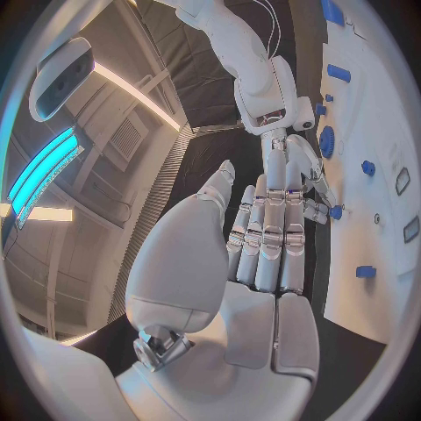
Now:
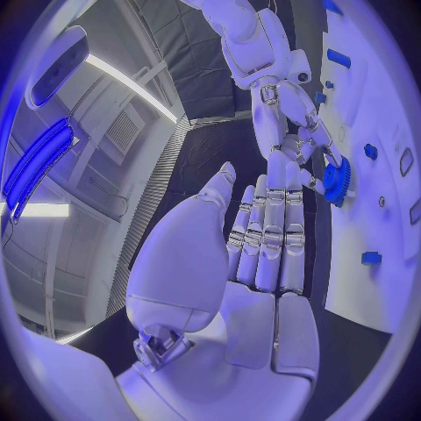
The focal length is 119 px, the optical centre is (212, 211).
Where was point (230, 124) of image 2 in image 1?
[232, 133]
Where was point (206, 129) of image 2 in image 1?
[208, 137]
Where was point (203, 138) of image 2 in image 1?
[206, 146]
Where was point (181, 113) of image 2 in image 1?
[184, 121]
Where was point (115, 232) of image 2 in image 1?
[118, 238]
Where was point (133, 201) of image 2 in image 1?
[137, 207]
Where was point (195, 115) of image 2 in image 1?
[197, 123]
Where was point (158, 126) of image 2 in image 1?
[161, 134]
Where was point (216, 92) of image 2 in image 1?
[218, 101]
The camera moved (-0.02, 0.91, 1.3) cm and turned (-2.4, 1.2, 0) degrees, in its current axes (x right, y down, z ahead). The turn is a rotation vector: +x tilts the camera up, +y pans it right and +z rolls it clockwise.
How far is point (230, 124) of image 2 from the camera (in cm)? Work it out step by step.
Match in image 1: (232, 133)
Lens distortion: too large to triangulate
Estimated depth ~ 112.2 cm
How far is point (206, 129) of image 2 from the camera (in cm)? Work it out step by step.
Match in image 1: (208, 137)
Lens distortion: too large to triangulate
Estimated depth ~ 125.5 cm
